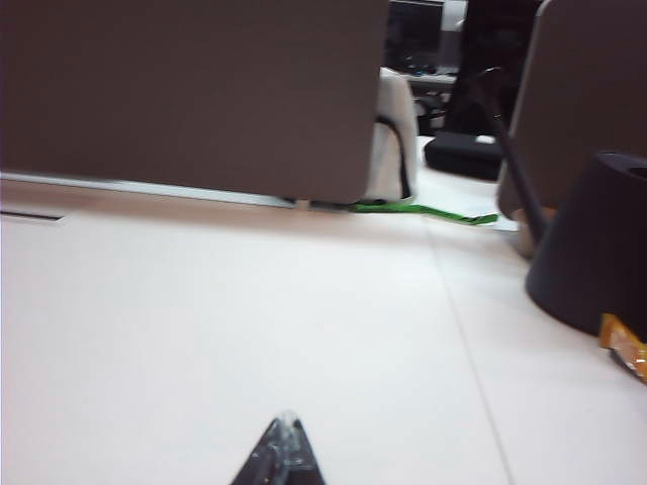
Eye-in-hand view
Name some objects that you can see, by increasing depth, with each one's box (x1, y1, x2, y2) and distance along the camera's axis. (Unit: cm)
black cone-shaped holder: [526, 153, 647, 342], 47.9 cm
computer monitor: [498, 0, 647, 216], 63.8 cm
computer monitor: [0, 0, 387, 203], 66.9 cm
white bag: [362, 68, 418, 202], 76.4 cm
green strap: [350, 203, 498, 225], 76.9 cm
computer monitor: [445, 0, 541, 135], 282.7 cm
computer monitor: [384, 0, 444, 75], 372.8 cm

